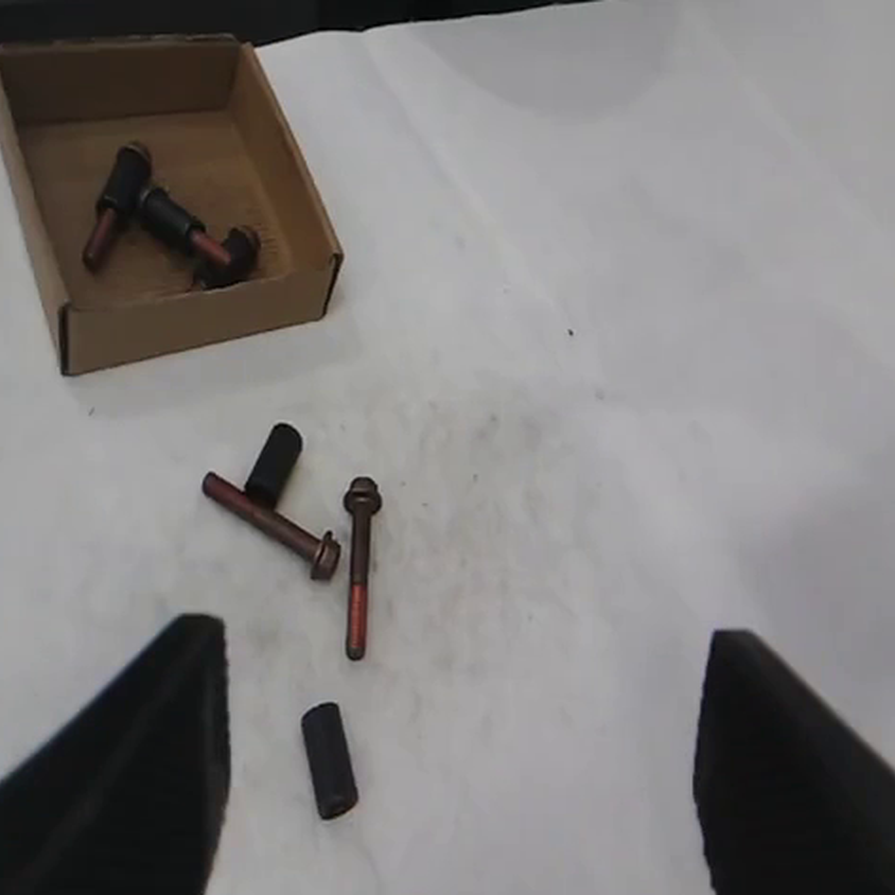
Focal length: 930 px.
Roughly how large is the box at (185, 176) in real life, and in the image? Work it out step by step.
Real size ≈ 13.8 cm
Edges: (20, 215), (298, 150)
Size in the image = √((298 − 20)² + (215 − 150)²) = 285 px
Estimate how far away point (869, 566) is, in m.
0.495
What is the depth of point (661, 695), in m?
0.416
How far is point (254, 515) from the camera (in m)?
0.392
